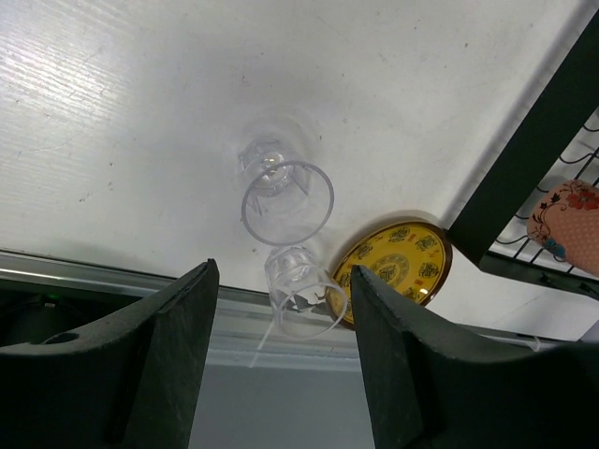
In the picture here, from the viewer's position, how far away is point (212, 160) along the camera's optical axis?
0.284 meters

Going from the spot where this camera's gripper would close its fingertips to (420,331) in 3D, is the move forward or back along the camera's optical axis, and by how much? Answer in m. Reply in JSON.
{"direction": "back", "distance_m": 0.069}

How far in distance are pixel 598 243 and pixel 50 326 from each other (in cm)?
48.1

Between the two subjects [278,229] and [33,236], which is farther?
[278,229]

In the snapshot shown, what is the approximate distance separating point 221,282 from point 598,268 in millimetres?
368

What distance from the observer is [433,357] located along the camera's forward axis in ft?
0.197

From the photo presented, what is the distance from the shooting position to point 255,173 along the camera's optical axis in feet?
0.989

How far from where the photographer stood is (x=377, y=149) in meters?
0.326

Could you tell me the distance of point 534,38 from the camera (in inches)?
12.49

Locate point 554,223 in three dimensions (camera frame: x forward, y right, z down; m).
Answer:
(0.380, 0.269, -0.004)

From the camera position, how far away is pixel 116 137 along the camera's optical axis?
254 mm

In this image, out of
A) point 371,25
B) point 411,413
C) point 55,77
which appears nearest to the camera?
point 411,413

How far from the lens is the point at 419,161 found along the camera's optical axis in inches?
13.70

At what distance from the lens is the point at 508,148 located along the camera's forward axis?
33.4 cm

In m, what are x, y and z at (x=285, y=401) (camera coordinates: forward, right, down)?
(0.481, -0.016, 0.231)

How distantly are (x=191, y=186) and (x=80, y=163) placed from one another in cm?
7.8

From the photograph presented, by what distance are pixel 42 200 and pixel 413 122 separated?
302 mm

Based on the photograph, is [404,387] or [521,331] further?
[521,331]

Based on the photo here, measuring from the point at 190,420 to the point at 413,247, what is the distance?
1.082 feet

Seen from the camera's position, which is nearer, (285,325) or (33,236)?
(33,236)

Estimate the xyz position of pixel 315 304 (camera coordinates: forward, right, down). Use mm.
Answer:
(399, 19, 84)

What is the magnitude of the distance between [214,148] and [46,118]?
11.0cm

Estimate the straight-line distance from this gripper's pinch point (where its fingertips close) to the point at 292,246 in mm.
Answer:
204

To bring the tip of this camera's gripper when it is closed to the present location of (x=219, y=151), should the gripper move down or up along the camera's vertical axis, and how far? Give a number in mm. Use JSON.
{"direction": "up", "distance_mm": 76}

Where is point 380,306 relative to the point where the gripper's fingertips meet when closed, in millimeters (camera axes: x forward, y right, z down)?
(-51, 28, 4)

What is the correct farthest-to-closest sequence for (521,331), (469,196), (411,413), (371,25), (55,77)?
(521,331) > (469,196) > (371,25) > (55,77) > (411,413)

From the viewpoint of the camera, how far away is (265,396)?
18.14 inches
